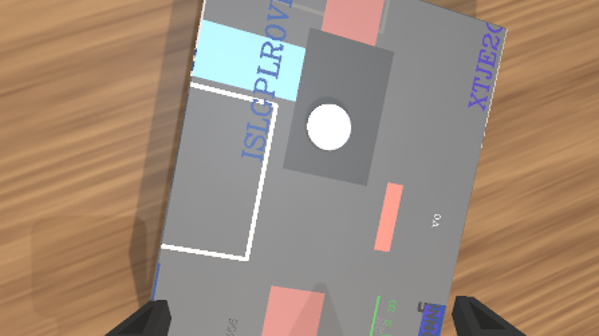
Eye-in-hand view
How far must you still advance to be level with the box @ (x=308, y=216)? 8.2 cm
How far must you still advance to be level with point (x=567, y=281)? 11.4 cm
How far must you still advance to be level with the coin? 10.1 cm
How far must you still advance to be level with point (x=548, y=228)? 12.7 cm
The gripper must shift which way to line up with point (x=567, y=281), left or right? right
